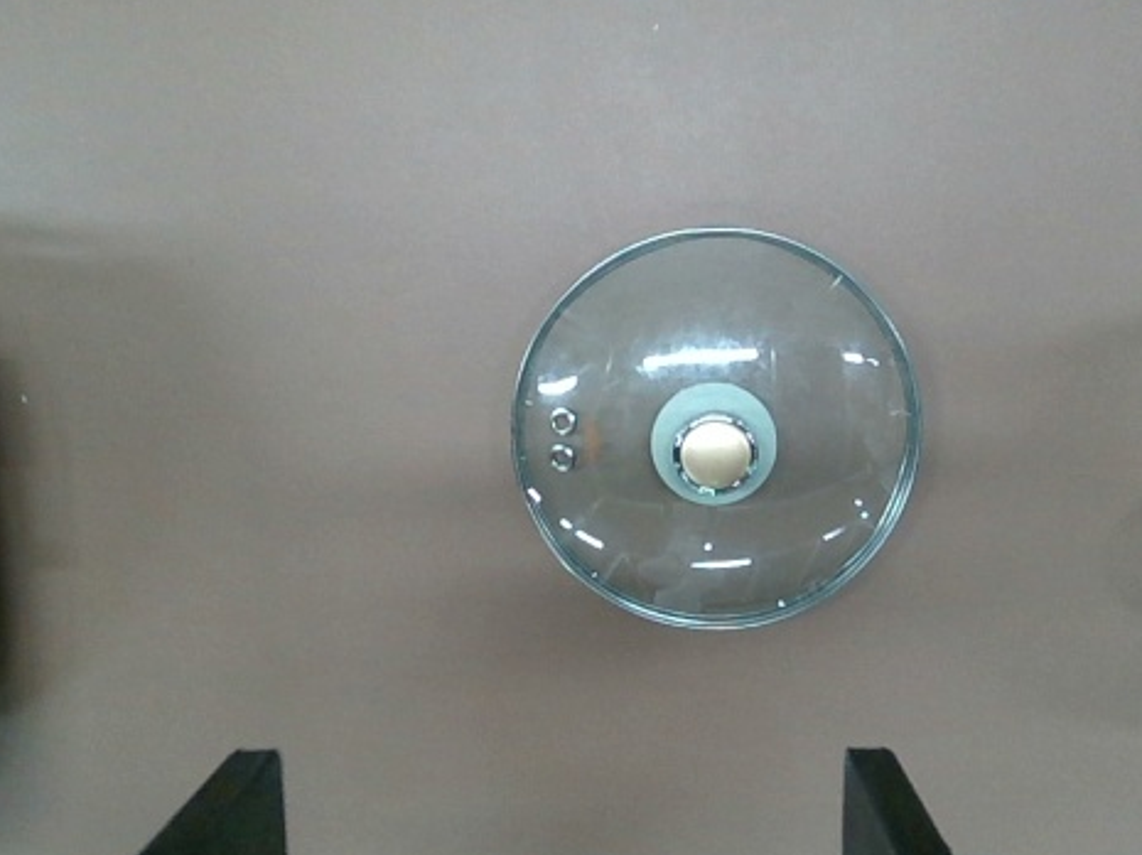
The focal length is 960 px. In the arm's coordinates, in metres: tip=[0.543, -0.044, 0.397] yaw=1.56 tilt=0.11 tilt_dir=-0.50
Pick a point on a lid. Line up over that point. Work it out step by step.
Lid: pixel (819, 377)
Where the gripper would land: (643, 391)
Offset right in the image ≈ 0.102 m
Offset up in the image ≈ 0.006 m
Image right, in the arm's axes = (cos(yaw), sin(yaw)) = (cos(1.56), sin(1.56)) = (0.011, 1.000)
Image up, in the arm's axes = (-sin(yaw), cos(yaw)) = (-1.000, 0.011)
Move = offset right · image right + offset up · image up = 0.102 · (0.011, 1.000) + 0.006 · (-1.000, 0.011) = (-0.005, 0.102) m
Target = tip + move = (0.543, -0.044) + (-0.005, 0.102) = (0.538, 0.058) m
Length of the move = √((-0.005)² + 0.102²) = 0.102 m
Lined up to begin with (within 0.02 m)? 0.102 ≥ 0.02, so no
